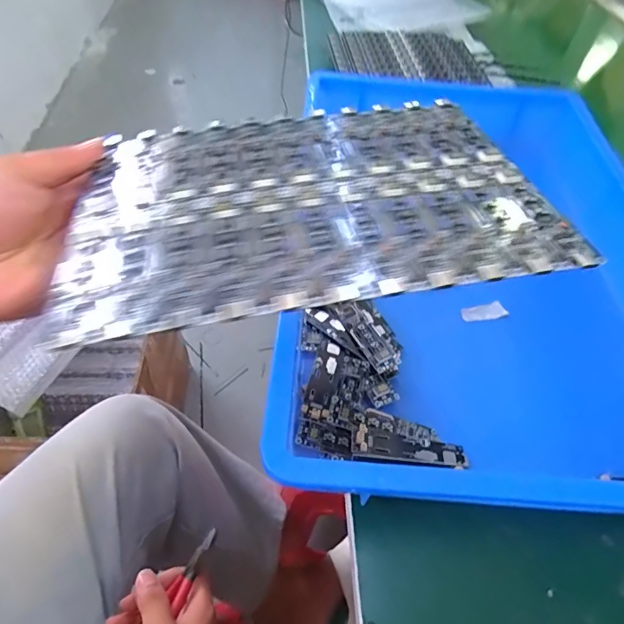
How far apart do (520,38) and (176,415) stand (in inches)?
94.36

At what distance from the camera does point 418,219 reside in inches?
9.26

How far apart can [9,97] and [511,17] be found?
2.10m

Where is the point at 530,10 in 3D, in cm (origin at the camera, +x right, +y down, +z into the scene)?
(98.8, -136.3, 202.6)

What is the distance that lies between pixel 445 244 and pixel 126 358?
0.98 meters

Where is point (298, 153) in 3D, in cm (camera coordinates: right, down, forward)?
(-0.9, -9.9, 28.1)

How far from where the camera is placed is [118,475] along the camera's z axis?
52.2 cm

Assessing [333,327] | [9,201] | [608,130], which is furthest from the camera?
[608,130]

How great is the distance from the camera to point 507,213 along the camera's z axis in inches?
9.43

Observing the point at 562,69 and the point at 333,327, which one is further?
the point at 562,69

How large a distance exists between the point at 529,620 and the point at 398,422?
0.15m

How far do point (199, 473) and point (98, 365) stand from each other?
49.4cm

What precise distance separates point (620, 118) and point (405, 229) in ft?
4.84

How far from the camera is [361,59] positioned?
0.75 metres

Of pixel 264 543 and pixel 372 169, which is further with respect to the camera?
pixel 264 543

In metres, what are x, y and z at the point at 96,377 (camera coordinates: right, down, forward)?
(-0.491, 0.149, 1.022)

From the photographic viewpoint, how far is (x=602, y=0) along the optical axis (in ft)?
3.85

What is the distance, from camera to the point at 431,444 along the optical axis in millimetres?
354

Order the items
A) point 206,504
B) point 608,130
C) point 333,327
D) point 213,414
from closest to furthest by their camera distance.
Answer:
point 333,327 < point 206,504 < point 213,414 < point 608,130

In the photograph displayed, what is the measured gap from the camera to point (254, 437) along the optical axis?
115.0 cm

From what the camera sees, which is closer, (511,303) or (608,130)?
(511,303)

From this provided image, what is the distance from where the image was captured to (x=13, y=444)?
2.353 feet

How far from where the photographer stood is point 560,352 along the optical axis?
431 millimetres
